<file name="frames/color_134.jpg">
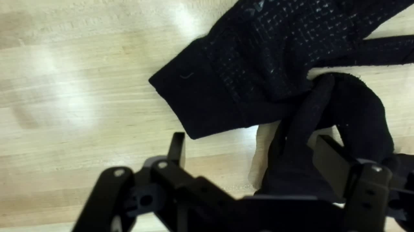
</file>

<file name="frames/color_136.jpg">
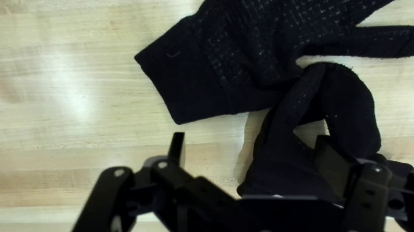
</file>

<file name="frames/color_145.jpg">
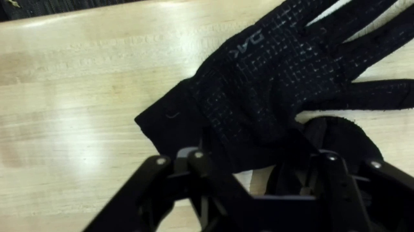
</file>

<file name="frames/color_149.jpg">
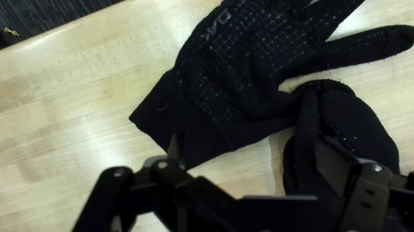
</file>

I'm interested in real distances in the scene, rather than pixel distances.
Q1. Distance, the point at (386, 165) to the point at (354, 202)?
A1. About 8.9 cm.

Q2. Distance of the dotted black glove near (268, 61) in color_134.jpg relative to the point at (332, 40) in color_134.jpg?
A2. Looks like 4.5 cm.

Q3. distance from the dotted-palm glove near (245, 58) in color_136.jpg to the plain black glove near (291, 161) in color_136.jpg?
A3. 8.2 cm or so.

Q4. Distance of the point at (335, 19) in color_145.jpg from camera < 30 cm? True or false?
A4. true

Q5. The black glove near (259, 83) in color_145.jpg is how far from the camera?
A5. The camera is 16.8 cm from the black glove near (259, 83) in color_145.jpg.

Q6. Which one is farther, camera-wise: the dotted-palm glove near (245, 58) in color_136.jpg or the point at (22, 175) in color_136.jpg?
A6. The point at (22, 175) in color_136.jpg is farther.

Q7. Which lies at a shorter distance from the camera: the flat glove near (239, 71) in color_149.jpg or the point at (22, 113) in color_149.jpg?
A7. That would be the flat glove near (239, 71) in color_149.jpg.

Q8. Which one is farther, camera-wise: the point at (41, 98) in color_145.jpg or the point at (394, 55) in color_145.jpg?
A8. My answer is the point at (41, 98) in color_145.jpg.

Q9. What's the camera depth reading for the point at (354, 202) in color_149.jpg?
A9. The point at (354, 202) in color_149.jpg sits about 8.4 cm away.

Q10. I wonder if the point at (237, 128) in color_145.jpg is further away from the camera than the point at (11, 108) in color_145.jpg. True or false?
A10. false

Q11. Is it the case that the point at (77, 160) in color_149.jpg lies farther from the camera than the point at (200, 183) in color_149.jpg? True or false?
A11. true

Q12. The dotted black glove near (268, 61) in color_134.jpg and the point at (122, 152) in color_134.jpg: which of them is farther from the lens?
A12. The point at (122, 152) in color_134.jpg is deeper.

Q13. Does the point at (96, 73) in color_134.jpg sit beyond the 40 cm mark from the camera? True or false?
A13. false

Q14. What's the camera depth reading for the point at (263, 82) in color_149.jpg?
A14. That's 16.8 cm.

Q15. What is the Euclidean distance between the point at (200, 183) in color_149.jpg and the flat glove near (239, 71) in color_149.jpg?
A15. Best guess: 10.3 cm.

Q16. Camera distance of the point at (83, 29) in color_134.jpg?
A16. I'd estimate 19.3 cm.

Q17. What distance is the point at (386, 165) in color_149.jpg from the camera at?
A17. The point at (386, 165) in color_149.jpg sits about 14.9 cm away.

